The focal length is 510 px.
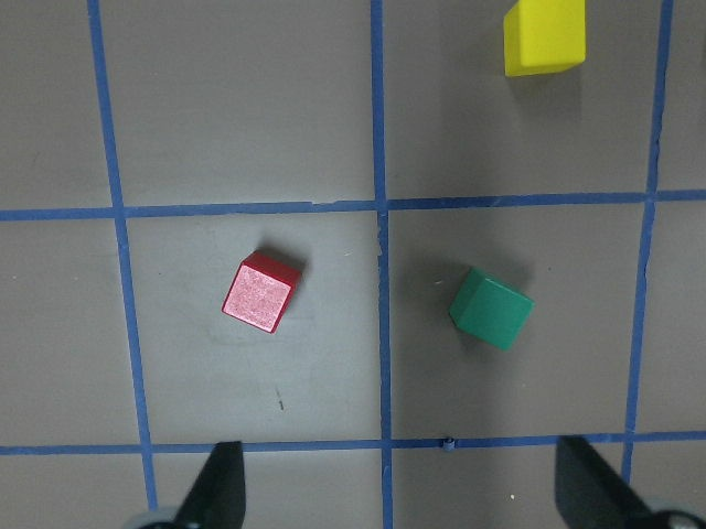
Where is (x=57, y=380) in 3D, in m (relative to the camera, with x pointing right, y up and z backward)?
(-0.292, -0.112, -0.500)

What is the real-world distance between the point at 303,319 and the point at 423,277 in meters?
0.119

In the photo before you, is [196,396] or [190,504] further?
[196,396]

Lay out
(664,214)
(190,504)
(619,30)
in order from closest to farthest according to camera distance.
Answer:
(190,504) → (619,30) → (664,214)

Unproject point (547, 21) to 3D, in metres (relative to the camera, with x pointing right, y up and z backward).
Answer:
(0.145, 0.185, -0.386)

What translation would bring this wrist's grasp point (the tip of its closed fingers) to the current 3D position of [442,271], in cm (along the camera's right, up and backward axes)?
(6.8, 5.3, -31.5)

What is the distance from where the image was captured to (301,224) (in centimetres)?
46.7

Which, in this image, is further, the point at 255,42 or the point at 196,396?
the point at 196,396

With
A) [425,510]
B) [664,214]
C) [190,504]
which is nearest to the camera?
[190,504]

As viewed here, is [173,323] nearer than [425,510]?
Yes

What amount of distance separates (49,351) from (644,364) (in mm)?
575

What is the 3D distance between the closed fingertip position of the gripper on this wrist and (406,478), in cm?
39.4

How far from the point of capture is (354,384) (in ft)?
1.635

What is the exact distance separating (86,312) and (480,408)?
390 millimetres

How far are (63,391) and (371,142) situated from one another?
38.4cm

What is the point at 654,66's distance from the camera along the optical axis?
438mm

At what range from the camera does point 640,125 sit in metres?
0.448

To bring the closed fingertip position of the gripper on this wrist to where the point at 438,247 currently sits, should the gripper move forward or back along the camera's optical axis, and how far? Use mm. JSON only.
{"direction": "forward", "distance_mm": 310}

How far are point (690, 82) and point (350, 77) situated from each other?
294 millimetres

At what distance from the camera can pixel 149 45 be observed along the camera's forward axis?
0.437m

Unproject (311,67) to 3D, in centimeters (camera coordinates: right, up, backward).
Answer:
(-3.8, 17.1, -44.0)

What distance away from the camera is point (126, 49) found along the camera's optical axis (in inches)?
17.24

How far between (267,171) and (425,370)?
24.0 centimetres

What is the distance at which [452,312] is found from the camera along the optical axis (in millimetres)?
461

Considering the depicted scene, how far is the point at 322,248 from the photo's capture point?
47.2 centimetres

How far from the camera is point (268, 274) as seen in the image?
42.6 centimetres

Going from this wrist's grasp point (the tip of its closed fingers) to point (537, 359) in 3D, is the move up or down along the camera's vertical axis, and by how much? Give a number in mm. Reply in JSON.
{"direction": "down", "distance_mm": 32}
